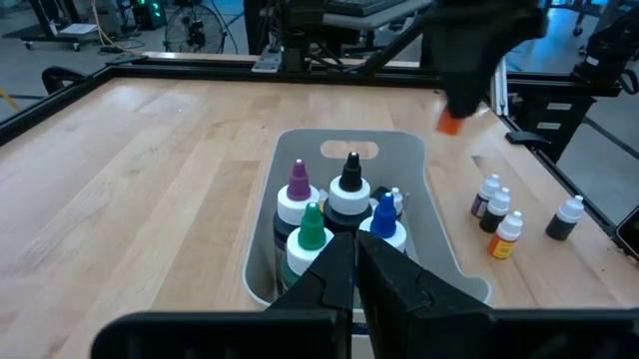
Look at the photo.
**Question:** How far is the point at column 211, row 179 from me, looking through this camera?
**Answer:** about 39.6cm

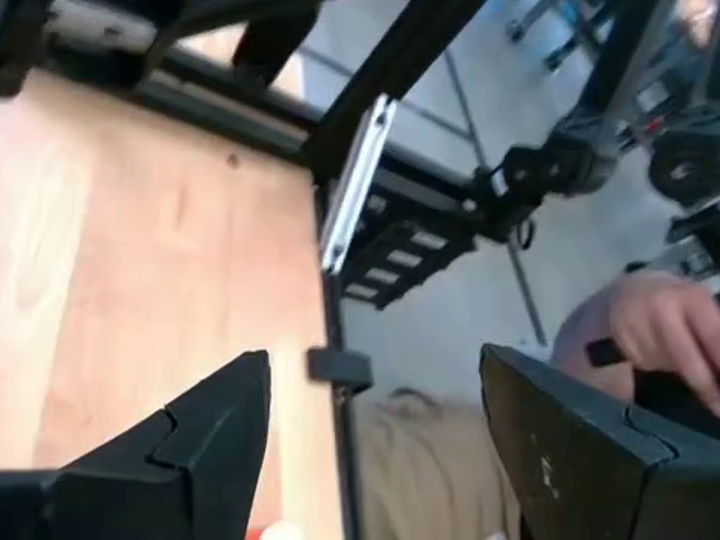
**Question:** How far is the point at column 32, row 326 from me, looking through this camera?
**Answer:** about 25.4cm

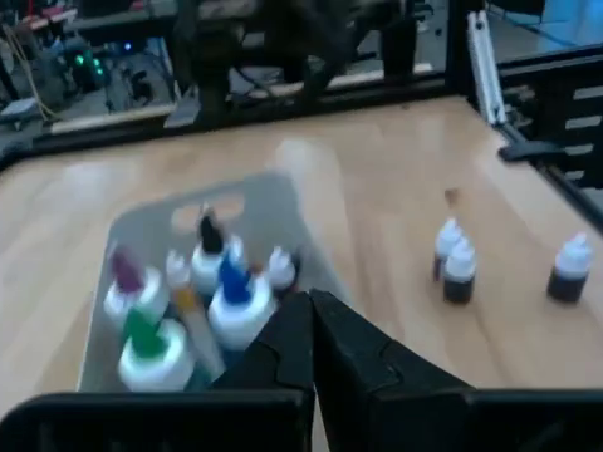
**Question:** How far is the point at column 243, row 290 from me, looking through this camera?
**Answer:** about 18.5cm

